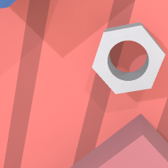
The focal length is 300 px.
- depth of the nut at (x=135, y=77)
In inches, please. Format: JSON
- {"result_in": 6.0}
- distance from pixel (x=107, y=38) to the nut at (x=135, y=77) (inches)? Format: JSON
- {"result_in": 1.0}
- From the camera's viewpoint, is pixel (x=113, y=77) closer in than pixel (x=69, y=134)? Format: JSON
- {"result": true}
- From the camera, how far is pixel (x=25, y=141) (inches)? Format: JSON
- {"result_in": 7.4}
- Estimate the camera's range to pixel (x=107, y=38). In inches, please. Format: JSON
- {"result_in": 5.7}
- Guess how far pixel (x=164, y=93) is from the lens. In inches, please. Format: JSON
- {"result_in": 6.5}
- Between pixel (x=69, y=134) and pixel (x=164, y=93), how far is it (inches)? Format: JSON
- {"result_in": 2.5}
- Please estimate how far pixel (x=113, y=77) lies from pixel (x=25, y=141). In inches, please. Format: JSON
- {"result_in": 3.0}
